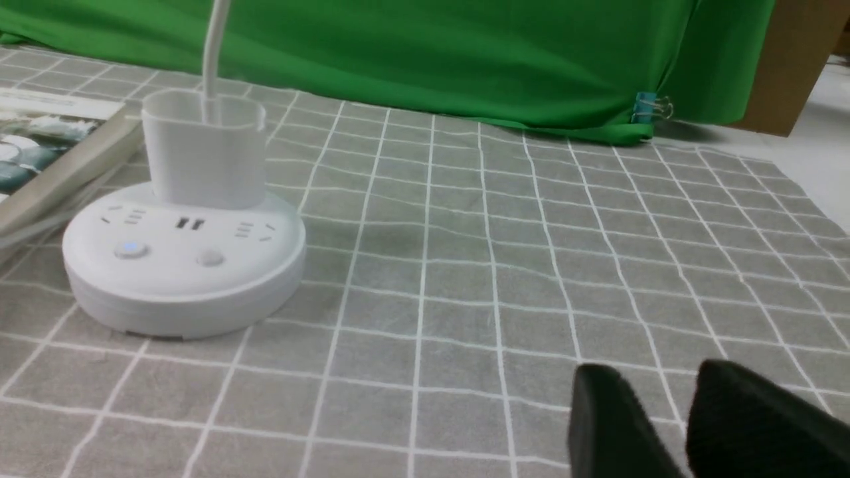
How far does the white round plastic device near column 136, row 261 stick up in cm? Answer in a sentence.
The white round plastic device near column 136, row 261 rises 3.2 cm from the table.
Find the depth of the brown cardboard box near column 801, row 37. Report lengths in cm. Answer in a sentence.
From the viewpoint of this photo, the brown cardboard box near column 801, row 37 is 70.1 cm away.
